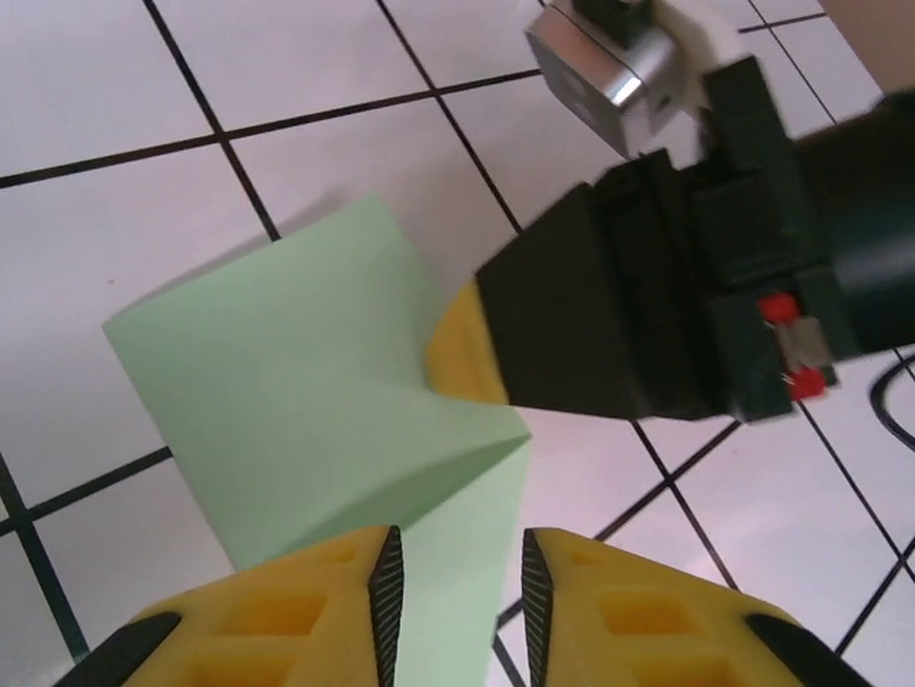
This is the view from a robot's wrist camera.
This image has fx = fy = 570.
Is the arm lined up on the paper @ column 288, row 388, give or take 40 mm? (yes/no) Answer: No.
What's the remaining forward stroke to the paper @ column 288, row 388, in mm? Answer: 94 mm.
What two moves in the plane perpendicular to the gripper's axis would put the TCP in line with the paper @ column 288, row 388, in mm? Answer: 58 mm to the left, then 24 mm down.
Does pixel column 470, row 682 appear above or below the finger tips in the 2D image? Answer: Below.
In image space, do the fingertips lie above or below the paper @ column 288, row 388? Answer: Below.
